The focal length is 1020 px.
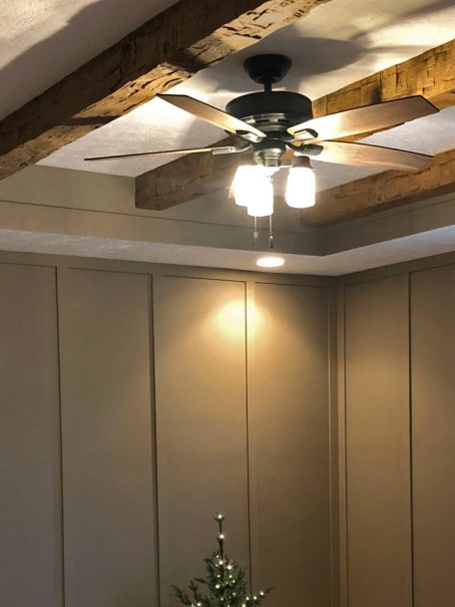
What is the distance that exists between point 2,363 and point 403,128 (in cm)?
247

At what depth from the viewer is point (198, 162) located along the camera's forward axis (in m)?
4.77

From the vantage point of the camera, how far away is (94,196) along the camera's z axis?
5.26 metres

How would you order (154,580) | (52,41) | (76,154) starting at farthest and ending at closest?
(154,580), (76,154), (52,41)

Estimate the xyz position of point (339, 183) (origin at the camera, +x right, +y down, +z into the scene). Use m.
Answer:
(0.60, -0.65, 5.55)

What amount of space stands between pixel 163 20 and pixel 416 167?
49.5 inches

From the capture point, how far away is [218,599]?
563cm

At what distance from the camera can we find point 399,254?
240 inches

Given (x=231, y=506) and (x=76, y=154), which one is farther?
(x=231, y=506)

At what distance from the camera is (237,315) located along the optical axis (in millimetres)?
6413

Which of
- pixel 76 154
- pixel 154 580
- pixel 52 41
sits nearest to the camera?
pixel 52 41

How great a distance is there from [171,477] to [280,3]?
3.81 meters

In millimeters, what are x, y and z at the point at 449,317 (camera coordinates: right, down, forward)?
(1290, 83, 5997)

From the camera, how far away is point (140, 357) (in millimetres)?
5991

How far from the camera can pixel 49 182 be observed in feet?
16.8

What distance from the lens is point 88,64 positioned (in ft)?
11.7

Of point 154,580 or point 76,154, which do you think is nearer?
point 76,154

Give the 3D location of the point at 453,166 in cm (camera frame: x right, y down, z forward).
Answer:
(107, -65, 490)

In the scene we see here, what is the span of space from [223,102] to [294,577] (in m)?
3.54

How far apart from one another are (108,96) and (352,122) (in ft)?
2.68

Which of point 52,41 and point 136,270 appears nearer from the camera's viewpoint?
point 52,41

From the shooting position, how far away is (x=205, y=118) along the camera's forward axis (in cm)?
331

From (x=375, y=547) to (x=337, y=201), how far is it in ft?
7.32
